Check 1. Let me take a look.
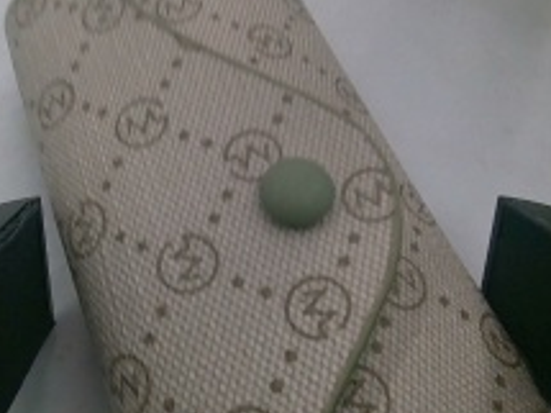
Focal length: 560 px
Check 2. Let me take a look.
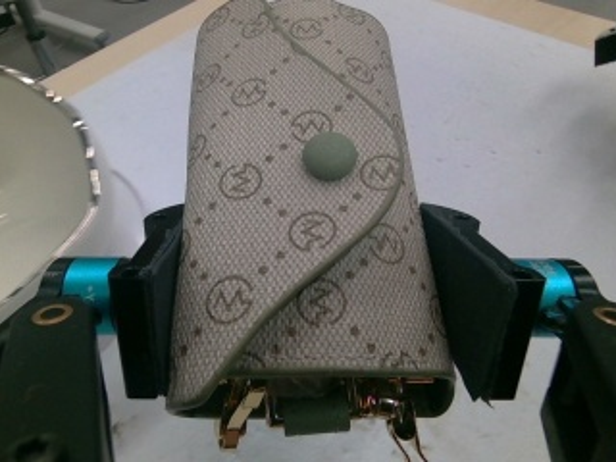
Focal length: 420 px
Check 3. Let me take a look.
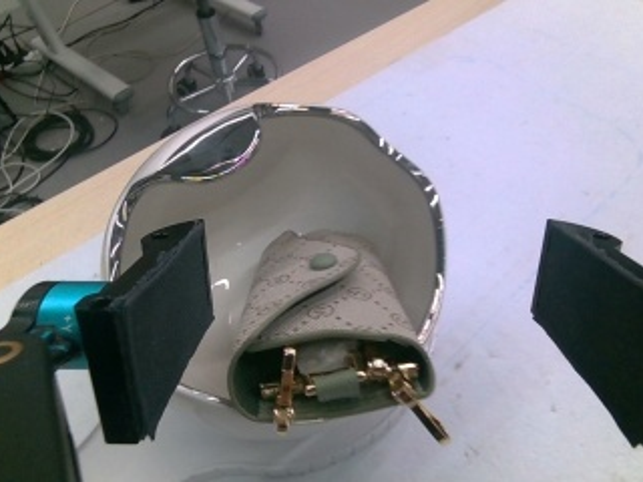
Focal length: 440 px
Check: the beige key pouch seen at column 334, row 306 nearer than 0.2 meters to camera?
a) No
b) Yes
b
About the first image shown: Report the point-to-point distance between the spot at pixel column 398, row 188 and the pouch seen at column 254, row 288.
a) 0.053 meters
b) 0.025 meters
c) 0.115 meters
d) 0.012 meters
b
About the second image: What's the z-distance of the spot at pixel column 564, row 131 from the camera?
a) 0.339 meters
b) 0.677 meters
a
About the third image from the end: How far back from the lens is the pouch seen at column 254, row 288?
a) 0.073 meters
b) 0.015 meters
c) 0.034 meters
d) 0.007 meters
a
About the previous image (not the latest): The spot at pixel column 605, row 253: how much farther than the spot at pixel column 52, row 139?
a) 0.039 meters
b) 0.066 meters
b
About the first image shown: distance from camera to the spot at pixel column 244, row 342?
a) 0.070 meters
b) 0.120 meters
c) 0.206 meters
a
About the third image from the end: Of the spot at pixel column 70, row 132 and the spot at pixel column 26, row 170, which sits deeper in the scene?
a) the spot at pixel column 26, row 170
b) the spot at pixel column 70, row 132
a
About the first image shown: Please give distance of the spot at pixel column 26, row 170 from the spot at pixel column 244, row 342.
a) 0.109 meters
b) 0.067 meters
b
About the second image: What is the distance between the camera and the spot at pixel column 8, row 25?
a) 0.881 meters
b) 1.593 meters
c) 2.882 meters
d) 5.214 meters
b
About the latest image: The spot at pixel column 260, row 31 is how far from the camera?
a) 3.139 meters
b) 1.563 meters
b
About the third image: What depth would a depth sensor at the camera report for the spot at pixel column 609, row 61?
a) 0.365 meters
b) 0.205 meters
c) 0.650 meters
a
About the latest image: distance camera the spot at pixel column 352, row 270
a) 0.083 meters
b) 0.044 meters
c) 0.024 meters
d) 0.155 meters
d
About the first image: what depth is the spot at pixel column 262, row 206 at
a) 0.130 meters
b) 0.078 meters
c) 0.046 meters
b
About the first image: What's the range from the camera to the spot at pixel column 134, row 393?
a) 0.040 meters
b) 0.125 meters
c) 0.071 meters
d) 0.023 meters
c
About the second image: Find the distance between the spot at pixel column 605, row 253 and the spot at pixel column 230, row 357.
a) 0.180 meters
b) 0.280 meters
b
